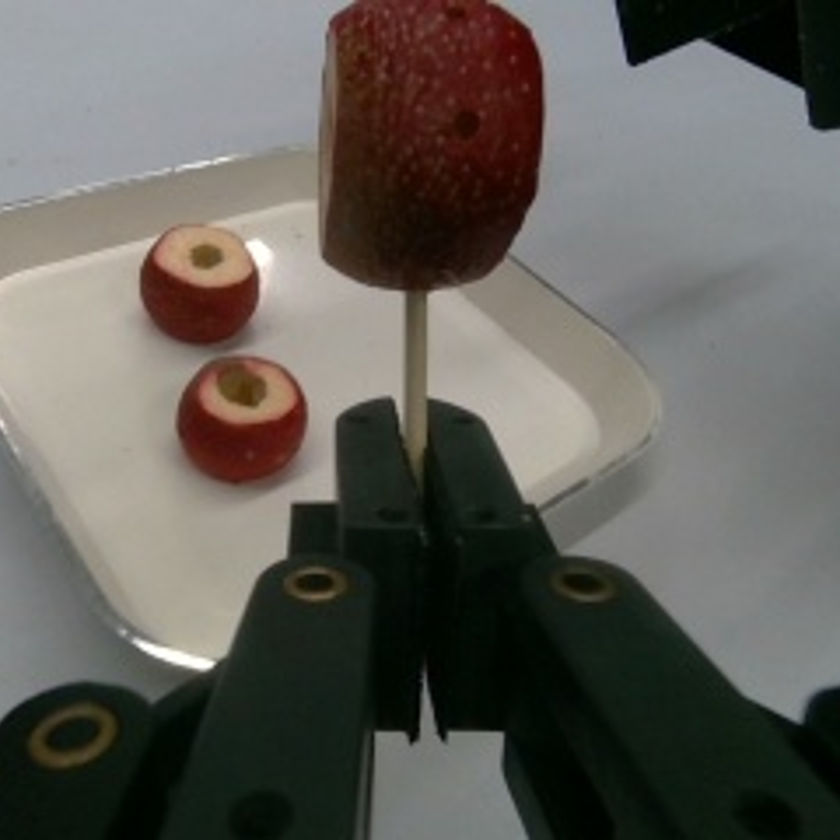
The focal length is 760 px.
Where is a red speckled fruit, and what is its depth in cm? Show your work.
Location: (239, 411)
Opposite edges: (176, 420), (306, 420)
Apparent size = 306 - 176 = 130 px
True size ~ 2.8 cm
Depth = focal length * true size / apparent size = 760 * 2.8 / 130 = 16.4 cm
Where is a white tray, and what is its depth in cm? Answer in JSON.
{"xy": [29, 271], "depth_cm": 21.4}
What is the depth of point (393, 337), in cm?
21.9
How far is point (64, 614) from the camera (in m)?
0.149
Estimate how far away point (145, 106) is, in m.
0.295
